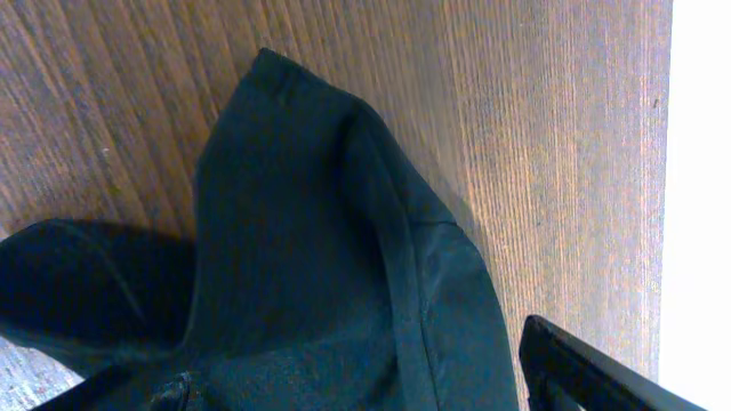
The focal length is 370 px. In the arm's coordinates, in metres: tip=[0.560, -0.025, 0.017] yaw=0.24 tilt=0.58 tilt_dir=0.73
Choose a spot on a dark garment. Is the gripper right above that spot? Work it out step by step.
Dark garment: at (328, 309)
Spot straight below the gripper: (329, 305)
Gap right in the picture ≈ 0.000 m
Gap up in the picture ≈ -0.002 m
Picture right, in the arm's axes = (cos(yaw), sin(yaw)) = (cos(0.24), sin(0.24)) = (0.971, 0.238)
Picture up, in the arm's axes = (-sin(yaw), cos(yaw)) = (-0.238, 0.971)
Move = gap right × picture right + gap up × picture up = 0.000 × (0.971, 0.238) + (-0.002) × (-0.238, 0.971) = (0.000, -0.002) m
Goal = tip + move = (0.560, -0.025) + (0.000, -0.002) = (0.560, -0.027) m
Distance to move = √(0.000² + (-0.002)²) = 0.002 m
Lined up (within 0.02 m)? 0.002 < 0.02, so yes
